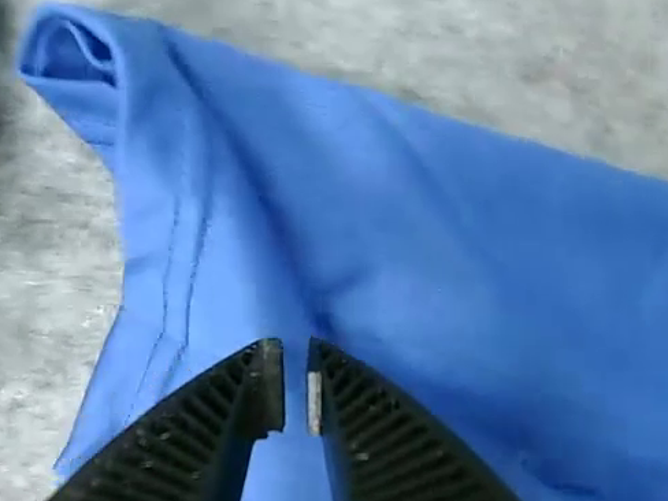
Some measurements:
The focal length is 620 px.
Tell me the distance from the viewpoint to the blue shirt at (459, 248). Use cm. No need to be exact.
16
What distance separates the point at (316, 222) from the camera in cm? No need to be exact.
15
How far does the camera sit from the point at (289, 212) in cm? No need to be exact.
15
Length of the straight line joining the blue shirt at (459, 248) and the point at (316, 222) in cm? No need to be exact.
4
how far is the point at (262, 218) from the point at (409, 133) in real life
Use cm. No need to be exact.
4
